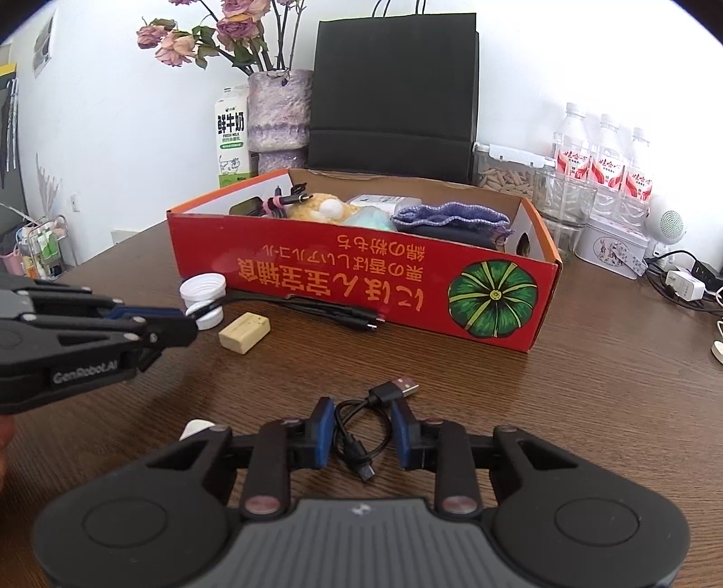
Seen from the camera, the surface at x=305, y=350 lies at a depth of 0.217 meters.
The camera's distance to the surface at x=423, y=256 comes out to 0.205 meters.
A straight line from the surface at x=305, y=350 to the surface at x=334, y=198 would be 0.143 meters long.
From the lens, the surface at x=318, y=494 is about 0.135 meters away.
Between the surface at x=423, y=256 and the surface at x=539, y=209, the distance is 0.254 meters.
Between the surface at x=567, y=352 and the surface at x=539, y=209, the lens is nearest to the surface at x=567, y=352.
